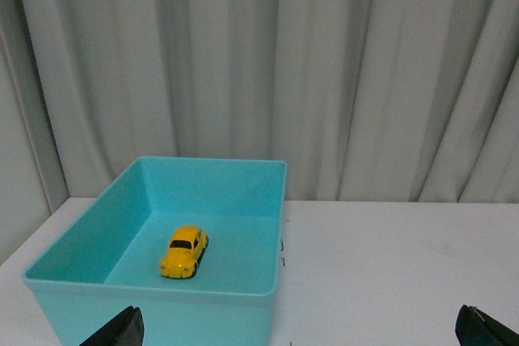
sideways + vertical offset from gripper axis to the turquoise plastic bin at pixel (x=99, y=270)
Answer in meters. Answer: 0.206 meters to the left, then 0.218 meters down
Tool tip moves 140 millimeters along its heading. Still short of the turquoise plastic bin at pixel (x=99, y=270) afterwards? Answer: yes
